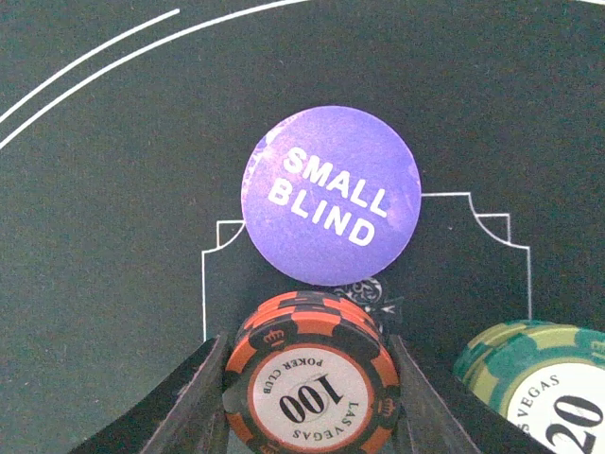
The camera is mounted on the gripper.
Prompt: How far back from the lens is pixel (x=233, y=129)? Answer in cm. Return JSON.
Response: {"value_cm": 10.4}

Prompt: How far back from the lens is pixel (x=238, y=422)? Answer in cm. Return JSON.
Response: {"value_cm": 8.3}

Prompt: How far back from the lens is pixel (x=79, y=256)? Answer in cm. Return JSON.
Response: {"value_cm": 11.2}

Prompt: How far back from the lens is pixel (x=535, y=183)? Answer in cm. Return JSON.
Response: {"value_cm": 9.2}

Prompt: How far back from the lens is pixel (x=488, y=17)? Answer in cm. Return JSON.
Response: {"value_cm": 9.4}

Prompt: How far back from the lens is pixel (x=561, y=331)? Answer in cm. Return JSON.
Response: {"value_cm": 7.5}

